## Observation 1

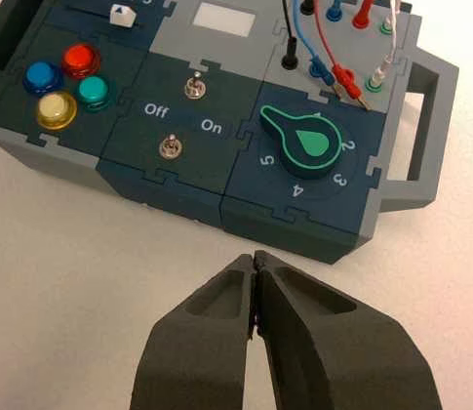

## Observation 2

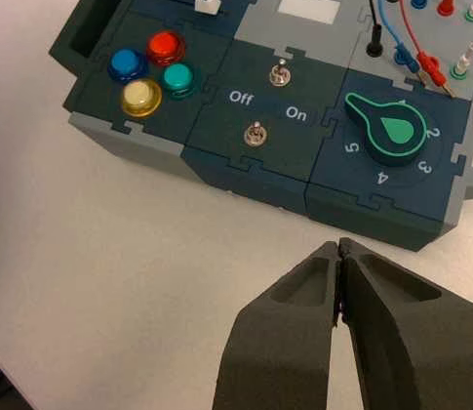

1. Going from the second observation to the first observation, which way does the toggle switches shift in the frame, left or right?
Left
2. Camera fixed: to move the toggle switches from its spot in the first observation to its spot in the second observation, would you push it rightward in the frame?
Yes
